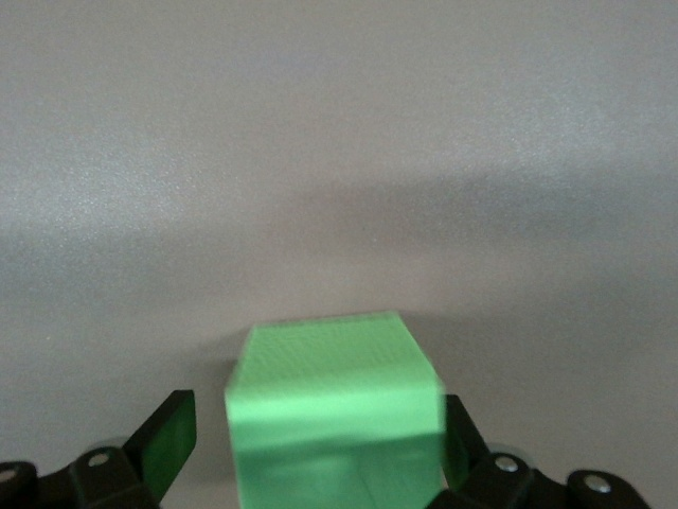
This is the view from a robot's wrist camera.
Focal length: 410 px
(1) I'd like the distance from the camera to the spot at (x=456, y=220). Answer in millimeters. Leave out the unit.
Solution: 172
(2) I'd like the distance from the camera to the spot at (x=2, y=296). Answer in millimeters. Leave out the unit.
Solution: 164
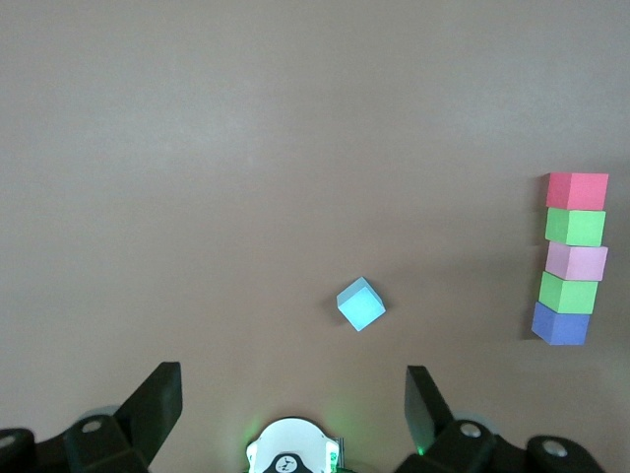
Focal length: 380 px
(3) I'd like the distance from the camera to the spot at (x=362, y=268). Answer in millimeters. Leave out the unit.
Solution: 705
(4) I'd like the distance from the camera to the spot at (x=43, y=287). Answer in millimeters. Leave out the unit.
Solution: 715
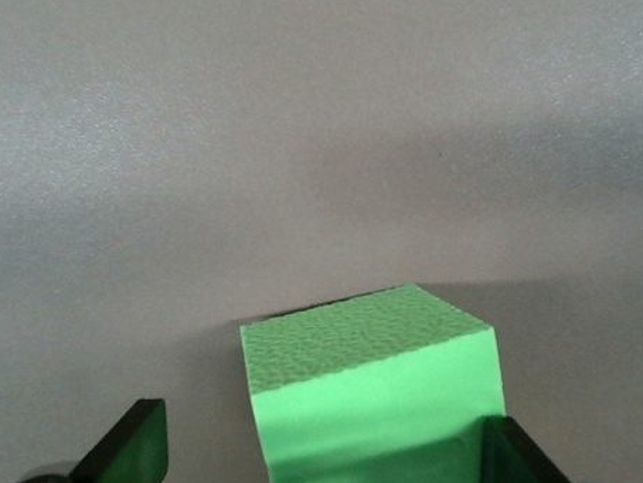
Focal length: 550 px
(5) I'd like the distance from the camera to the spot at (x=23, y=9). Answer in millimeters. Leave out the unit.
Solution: 180
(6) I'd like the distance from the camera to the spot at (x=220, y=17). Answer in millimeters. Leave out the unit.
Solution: 178
